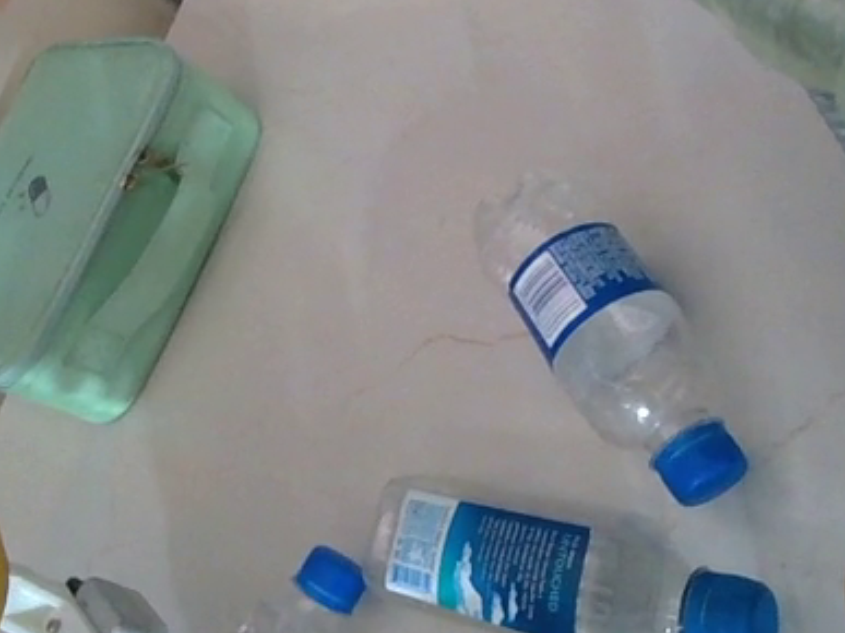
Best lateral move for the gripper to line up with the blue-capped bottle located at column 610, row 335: right.
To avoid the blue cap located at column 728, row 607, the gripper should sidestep left.
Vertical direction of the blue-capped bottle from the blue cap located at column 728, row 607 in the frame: up
